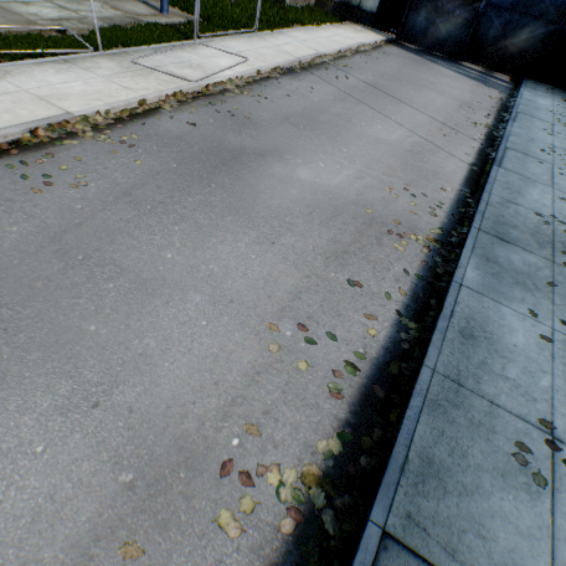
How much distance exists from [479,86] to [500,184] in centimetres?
1125

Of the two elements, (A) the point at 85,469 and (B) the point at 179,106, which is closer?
(A) the point at 85,469

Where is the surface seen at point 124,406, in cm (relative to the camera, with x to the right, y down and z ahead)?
(-151, 116, 404)

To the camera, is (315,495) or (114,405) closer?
(315,495)

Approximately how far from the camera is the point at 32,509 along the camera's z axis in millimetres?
3366

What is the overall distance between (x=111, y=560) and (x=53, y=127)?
714cm

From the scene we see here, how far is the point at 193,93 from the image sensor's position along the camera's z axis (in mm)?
9951

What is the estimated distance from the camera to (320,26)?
63.7ft

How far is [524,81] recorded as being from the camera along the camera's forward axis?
1903 centimetres

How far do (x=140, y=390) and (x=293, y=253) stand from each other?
2.93 m

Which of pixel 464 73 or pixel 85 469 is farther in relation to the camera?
pixel 464 73

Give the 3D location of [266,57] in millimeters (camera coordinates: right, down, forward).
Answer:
(-586, -7910, 13134)

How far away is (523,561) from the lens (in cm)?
351

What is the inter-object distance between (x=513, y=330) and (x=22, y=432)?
227 inches

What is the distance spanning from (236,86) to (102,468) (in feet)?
34.1

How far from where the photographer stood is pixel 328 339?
5056mm

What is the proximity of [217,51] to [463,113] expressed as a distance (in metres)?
8.84

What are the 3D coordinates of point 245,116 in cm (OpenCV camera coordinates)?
(-95, -422, 960)

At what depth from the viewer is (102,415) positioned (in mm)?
3949

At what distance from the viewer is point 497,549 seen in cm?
354

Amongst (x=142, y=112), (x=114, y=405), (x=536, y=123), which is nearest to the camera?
(x=114, y=405)

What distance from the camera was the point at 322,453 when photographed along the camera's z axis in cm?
405

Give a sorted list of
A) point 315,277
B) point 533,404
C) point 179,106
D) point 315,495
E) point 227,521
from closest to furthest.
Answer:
1. point 227,521
2. point 315,495
3. point 533,404
4. point 315,277
5. point 179,106
